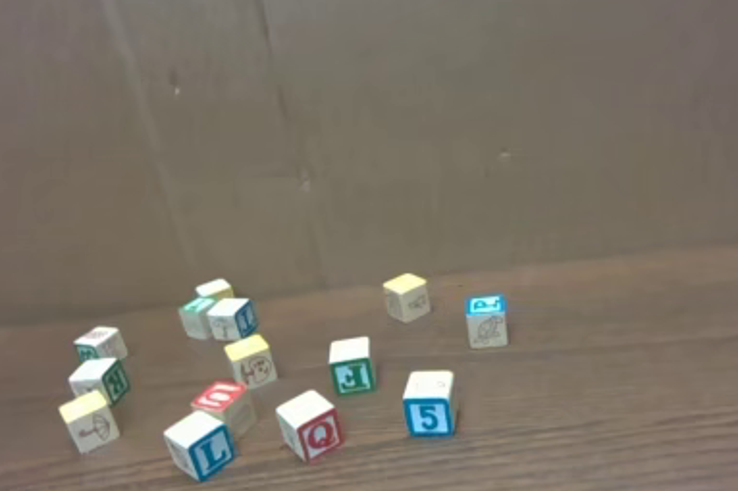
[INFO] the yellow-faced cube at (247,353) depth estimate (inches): 19.2
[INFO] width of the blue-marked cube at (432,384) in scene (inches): 1.3
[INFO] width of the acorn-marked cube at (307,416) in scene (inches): 1.4
